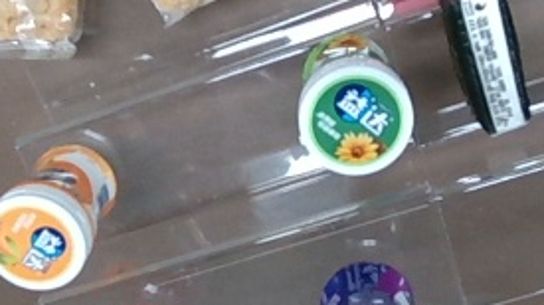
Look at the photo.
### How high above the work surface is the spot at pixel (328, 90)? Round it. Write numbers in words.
Seventeen centimetres

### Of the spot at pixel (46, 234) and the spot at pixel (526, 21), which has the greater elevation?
The spot at pixel (46, 234)

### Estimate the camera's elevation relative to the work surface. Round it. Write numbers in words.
Fifty-two centimetres

